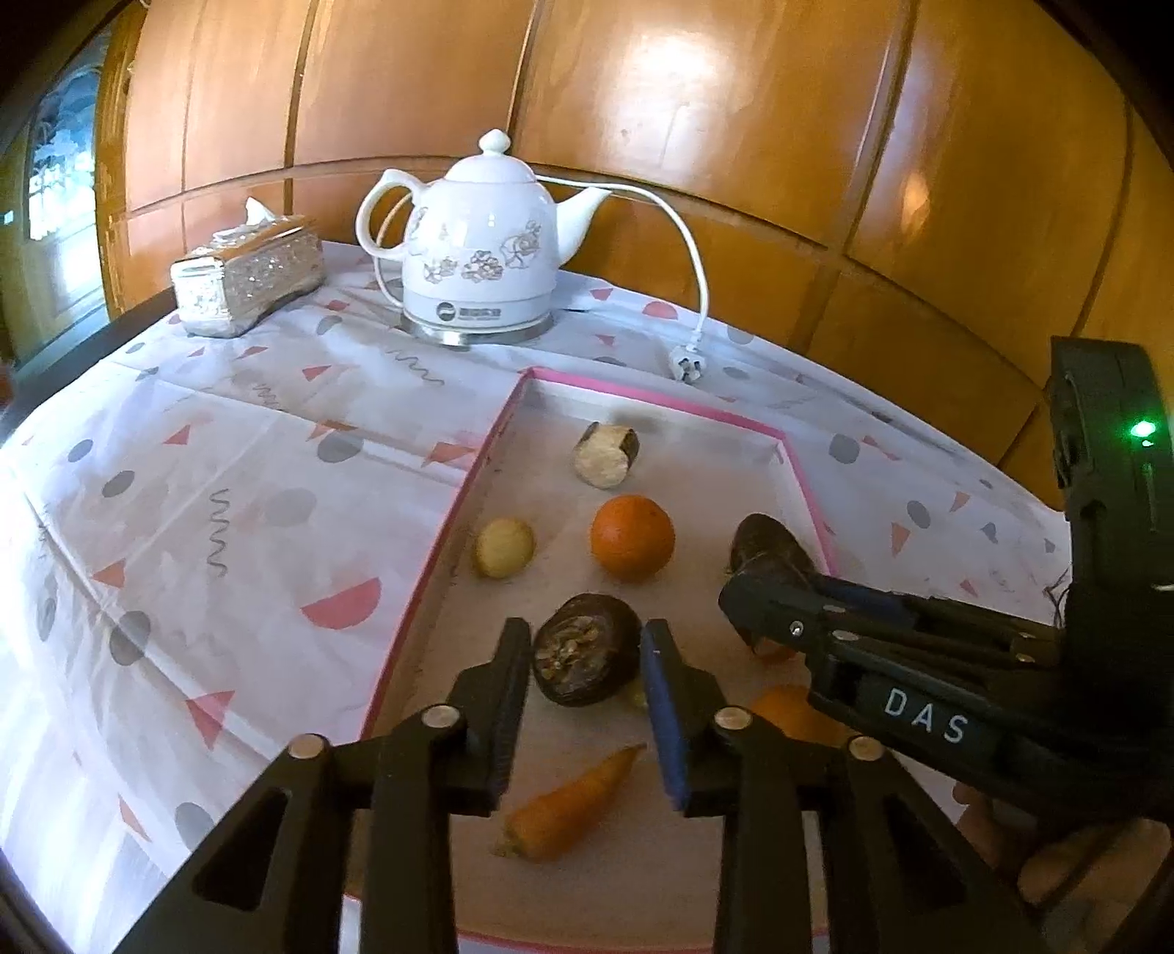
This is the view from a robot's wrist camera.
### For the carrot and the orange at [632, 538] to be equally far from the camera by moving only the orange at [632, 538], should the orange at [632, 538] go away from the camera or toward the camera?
toward the camera

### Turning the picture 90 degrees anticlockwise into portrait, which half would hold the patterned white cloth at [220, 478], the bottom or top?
bottom

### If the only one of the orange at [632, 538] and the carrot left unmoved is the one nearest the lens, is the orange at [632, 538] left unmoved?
no

